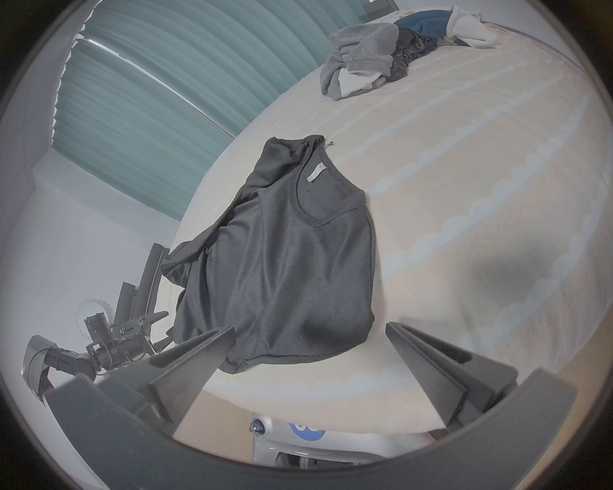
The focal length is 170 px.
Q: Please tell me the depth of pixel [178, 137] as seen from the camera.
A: It's 120.6 cm away.
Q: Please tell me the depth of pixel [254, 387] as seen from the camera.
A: It's 15.0 cm away.
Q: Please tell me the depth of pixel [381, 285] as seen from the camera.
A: It's 12.0 cm away.
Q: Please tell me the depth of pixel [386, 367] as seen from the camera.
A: It's 9.4 cm away.
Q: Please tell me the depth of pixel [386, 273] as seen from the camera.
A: It's 12.1 cm away.
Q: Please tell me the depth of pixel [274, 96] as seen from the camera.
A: It's 110.2 cm away.
